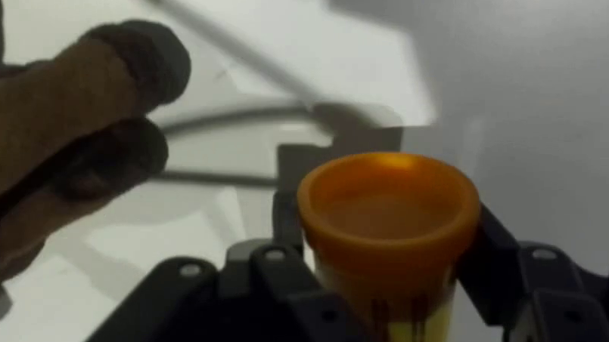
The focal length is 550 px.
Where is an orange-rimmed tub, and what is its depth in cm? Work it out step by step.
Position in the image: (391, 268)
Opposite edges: (301, 221), (457, 266)
Size in the image = sqrt((457 - 301)^2 + (266 - 221)^2) = 162 px
Real size ≈ 4.1 cm
Depth = focal length * real size / size in the image = 550 * 4.1 / 162 = 13.9 cm
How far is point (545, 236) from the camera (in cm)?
22.9
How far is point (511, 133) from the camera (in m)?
0.210
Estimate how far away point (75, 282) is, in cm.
24.1
